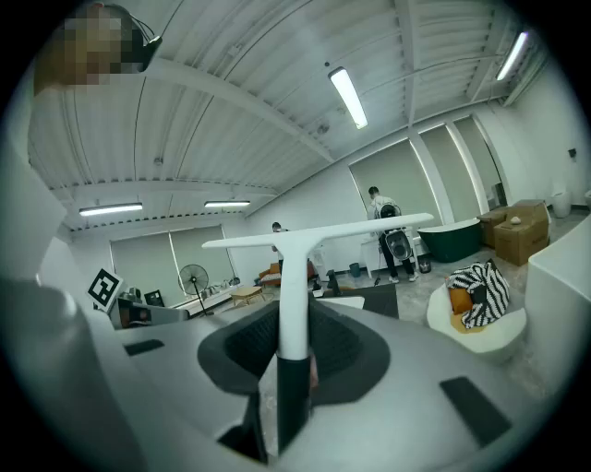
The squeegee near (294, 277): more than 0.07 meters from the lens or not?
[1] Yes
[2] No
[1] Yes
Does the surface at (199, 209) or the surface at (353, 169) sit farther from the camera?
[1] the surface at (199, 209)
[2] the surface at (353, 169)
[1] the surface at (199, 209)
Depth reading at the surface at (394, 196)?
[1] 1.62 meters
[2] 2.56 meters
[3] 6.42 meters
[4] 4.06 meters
[2] 2.56 meters
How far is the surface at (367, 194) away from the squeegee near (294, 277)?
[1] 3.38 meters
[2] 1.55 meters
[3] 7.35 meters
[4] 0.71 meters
[1] 3.38 meters
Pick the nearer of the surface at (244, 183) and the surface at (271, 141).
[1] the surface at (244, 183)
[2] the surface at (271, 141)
[2] the surface at (271, 141)
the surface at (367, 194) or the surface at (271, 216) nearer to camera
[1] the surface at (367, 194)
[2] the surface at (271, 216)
[1] the surface at (367, 194)
